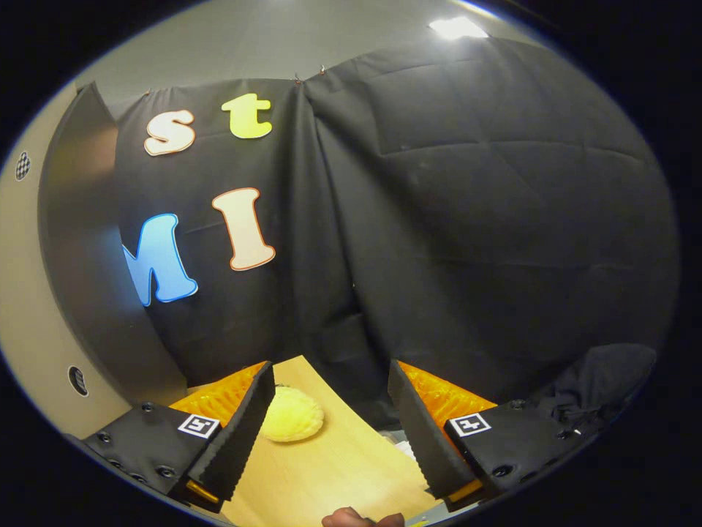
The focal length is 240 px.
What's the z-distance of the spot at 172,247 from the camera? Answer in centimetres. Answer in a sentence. The camera is separated from the spot at 172,247 by 52.7 centimetres.
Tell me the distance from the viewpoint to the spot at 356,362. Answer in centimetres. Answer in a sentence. From where the picture was taken, the spot at 356,362 is about 83.5 centimetres away.
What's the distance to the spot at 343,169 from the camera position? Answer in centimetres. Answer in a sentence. The spot at 343,169 has a depth from the camera of 72.7 centimetres.
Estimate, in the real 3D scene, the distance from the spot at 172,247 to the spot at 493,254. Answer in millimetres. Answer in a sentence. As the crow flies, the spot at 172,247 to the spot at 493,254 is 899 millimetres.
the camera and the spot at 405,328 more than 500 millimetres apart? Yep.
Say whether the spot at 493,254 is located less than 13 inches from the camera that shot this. Nope.
